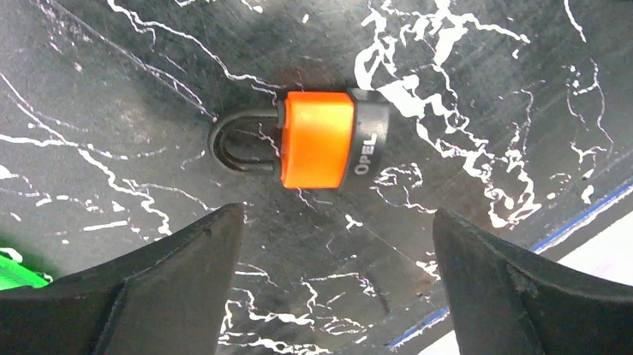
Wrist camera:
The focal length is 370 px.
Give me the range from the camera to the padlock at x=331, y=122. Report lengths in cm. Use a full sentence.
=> Measured from the camera, the padlock at x=331, y=122 is 14.7 cm away.
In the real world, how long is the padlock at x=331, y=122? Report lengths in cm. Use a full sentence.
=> Physically, the padlock at x=331, y=122 is about 7.3 cm in length.
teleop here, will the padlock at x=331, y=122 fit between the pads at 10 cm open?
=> yes
